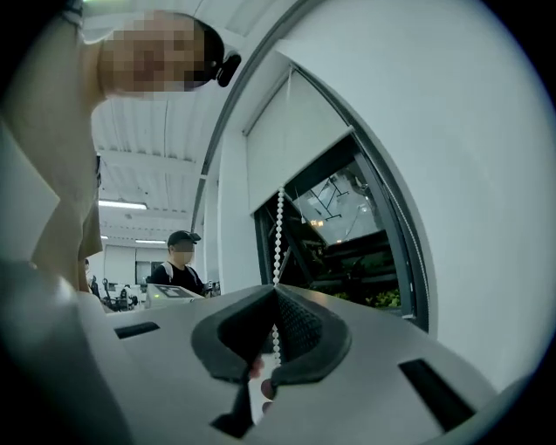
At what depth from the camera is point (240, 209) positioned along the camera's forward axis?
33.76 inches

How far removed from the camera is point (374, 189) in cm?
35.7

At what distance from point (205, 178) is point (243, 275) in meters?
1.745

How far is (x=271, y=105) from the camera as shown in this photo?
84.5 cm

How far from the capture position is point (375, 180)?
0.352 m

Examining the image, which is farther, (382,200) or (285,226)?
(285,226)

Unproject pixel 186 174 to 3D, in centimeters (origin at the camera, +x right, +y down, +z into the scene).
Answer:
(-137.7, -72.7, 166.7)

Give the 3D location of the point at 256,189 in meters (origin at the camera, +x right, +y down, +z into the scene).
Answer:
(-0.149, -0.224, 0.875)

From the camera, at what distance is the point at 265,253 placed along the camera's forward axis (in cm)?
83.0

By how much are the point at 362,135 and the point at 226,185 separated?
816 mm

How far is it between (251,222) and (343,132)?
72.0 centimetres

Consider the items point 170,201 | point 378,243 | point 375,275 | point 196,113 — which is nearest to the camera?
point 375,275

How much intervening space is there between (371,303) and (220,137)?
6.562 feet

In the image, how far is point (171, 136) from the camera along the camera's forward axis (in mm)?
1204

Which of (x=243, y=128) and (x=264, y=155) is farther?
(x=243, y=128)

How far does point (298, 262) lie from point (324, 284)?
250 millimetres

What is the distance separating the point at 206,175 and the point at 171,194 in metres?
1.236

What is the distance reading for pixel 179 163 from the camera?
1.584 metres

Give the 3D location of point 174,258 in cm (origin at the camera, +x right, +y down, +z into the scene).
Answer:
(-73.6, 26.1, 77.2)

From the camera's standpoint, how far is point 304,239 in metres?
1.069

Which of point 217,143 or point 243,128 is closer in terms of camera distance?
point 243,128

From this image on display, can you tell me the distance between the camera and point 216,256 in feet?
4.773

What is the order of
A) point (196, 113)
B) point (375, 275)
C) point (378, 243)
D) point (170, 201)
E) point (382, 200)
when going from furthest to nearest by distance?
1. point (170, 201)
2. point (196, 113)
3. point (378, 243)
4. point (375, 275)
5. point (382, 200)
